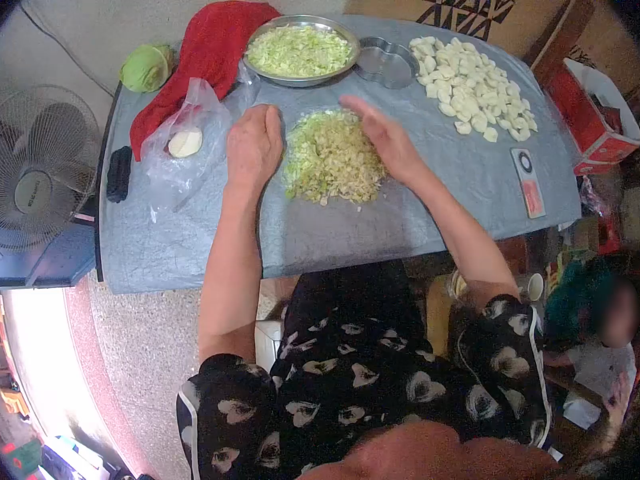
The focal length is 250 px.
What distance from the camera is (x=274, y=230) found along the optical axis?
1.190 feet

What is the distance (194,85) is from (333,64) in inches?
9.71

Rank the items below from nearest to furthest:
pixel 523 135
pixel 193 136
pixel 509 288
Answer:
pixel 509 288 < pixel 193 136 < pixel 523 135

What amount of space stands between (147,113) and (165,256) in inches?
10.21

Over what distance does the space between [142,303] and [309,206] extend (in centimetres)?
119.2

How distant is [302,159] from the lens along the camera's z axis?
1.145ft

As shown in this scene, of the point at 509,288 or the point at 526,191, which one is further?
the point at 526,191

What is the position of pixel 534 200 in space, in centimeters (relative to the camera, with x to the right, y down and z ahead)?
(47.8, -8.5, 38.4)

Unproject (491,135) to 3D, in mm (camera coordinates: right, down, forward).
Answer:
(363, -218, 391)

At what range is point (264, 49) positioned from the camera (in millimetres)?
314

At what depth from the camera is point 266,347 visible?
24.68 inches

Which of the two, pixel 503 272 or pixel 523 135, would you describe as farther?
pixel 523 135

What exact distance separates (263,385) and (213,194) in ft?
0.942

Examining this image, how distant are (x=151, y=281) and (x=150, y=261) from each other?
1.38 inches

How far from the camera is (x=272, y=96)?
378 millimetres

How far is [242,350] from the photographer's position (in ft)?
0.961

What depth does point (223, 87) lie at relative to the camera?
0.349 meters

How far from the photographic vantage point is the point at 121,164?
0.339 m

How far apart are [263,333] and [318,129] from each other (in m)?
0.548

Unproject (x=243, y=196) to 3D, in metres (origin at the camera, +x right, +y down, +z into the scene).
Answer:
(-0.098, -0.055, 0.302)

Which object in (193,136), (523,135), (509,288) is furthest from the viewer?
(523,135)

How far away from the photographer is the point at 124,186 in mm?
342
